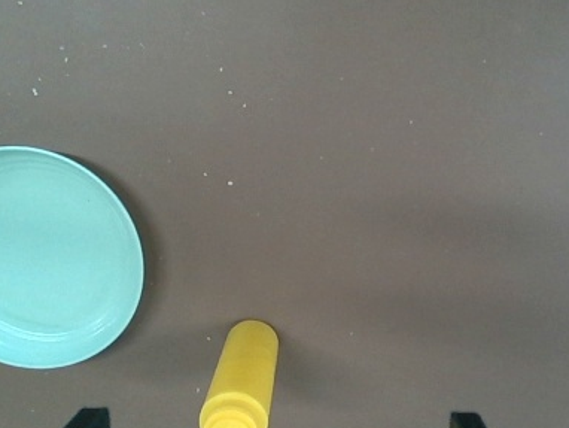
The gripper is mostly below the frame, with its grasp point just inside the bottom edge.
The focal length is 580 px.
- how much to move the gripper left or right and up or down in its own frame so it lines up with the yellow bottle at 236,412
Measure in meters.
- Left: 0.047 meters, down: 0.099 meters.
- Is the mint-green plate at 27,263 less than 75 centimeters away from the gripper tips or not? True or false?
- True.
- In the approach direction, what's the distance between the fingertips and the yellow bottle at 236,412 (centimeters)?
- 21.5 centimeters.
